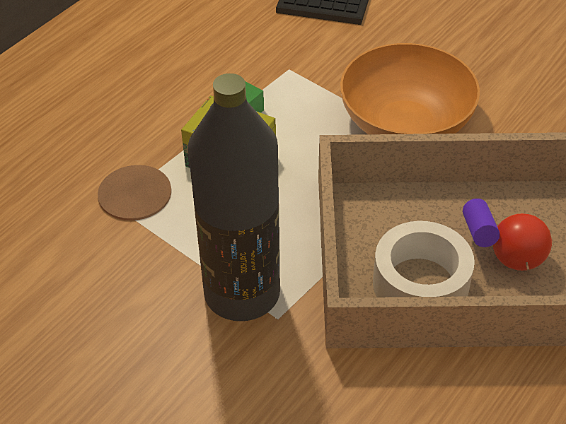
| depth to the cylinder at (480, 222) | 1.12 m |
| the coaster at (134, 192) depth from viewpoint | 1.24 m |
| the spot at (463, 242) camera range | 1.12 m |
